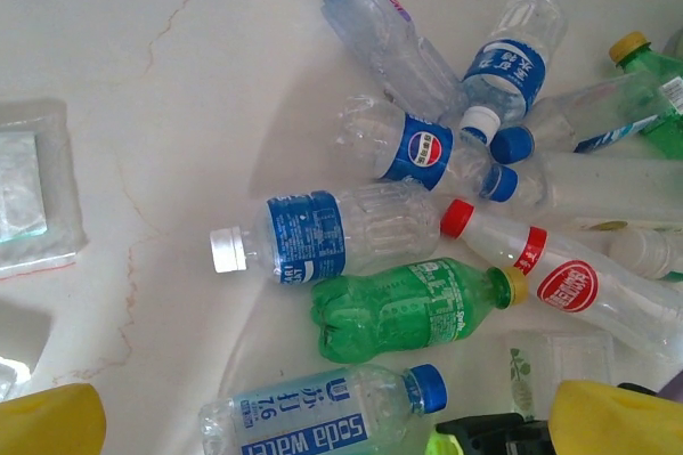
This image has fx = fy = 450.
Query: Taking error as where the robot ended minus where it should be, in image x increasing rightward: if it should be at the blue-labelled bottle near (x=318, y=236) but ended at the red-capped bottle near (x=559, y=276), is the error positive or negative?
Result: positive
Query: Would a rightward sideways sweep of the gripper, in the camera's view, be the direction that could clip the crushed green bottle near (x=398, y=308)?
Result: yes
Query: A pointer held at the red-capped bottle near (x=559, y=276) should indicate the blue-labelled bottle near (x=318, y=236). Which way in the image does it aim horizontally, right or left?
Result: left
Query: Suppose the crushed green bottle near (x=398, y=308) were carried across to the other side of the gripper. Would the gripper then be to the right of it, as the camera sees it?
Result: yes
